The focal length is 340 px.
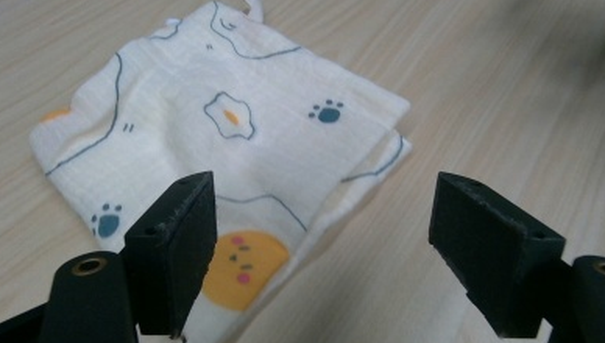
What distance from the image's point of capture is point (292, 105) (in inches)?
7.04

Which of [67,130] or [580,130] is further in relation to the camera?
[580,130]

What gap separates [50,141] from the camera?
0.521 ft

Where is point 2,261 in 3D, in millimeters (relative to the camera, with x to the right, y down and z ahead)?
(-134, 40, 146)

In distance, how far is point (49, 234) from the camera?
0.153m

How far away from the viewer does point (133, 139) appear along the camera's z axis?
0.167m

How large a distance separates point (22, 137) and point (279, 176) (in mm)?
152

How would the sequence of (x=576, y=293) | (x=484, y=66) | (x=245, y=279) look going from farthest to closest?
(x=484, y=66)
(x=245, y=279)
(x=576, y=293)

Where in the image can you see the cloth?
(220, 133)

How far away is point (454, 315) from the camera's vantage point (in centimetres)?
13.5

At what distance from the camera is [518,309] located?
2.79 inches

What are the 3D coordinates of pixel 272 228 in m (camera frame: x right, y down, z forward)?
(-0.013, 0.024, 0.144)

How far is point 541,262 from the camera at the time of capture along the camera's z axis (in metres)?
0.068

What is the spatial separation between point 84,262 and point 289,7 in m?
0.237

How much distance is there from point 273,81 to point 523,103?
14.4 centimetres

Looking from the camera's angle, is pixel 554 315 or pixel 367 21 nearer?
pixel 554 315

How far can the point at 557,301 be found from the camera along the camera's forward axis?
0.220 ft
